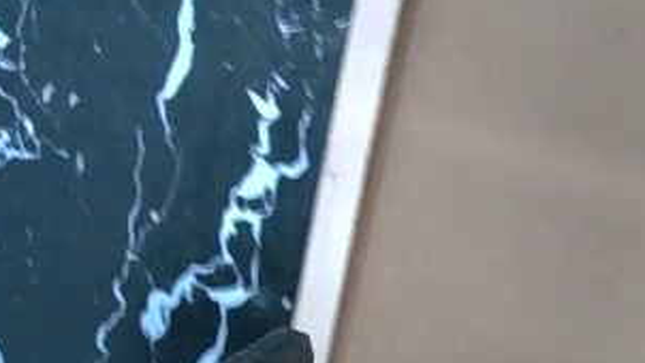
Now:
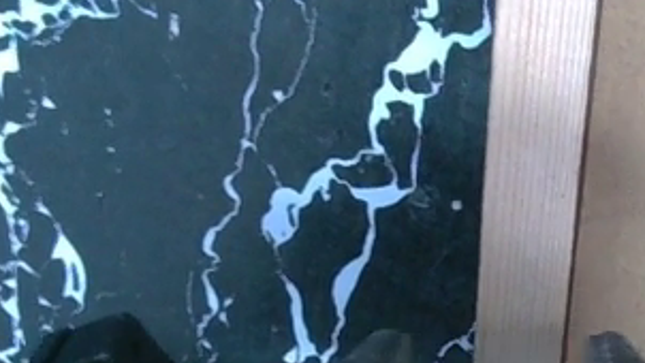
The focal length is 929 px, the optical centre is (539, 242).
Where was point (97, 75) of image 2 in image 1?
[21, 203]
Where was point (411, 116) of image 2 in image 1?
[251, 232]
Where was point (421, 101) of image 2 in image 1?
[259, 220]
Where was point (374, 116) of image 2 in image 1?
[224, 231]
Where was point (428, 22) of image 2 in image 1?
[262, 158]
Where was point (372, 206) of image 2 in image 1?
[224, 306]
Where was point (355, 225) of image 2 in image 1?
[211, 321]
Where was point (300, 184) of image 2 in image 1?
[169, 288]
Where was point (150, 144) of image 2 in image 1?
[59, 257]
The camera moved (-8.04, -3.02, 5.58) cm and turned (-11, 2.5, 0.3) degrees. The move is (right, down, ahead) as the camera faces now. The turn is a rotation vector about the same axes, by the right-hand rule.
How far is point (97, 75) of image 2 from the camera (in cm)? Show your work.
In image 1: (21, 203)
Lens distortion: small
Corrected for the turn = (21, 203) rotated by (11, -2.5, -0.3) degrees = (-49, 20)
Parallax in x = -49 - 97 = -146 px
Pixels from centre = -49 - 539 = -588 px
Depth = (focal length · move right - pixels from centre · move ahead) / parallax = (929 · (-8.04) - (-588) · 5.58) / (-146) = (-7469.16 - (-3281.04)) / (-146) = -4188.12 / (-146) = 28.7 cm
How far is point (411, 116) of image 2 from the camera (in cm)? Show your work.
In image 1: (251, 232)
Lens distortion: small
Corrected for the turn = (251, 232) rotated by (11, -2.5, -0.3) degrees = (199, 51)
Parallax in x = 199 - 411 = -212 px
Pixels from centre = 199 - 539 = -340 px
Depth = (focal length · move right - pixels from centre · move ahead) / parallax = (929 · (-8.04) - (-340) · 5.58) / (-212) = (-7469.16 - (-1897.2)) / (-212) = -5571.96 / (-212) = 26.3 cm
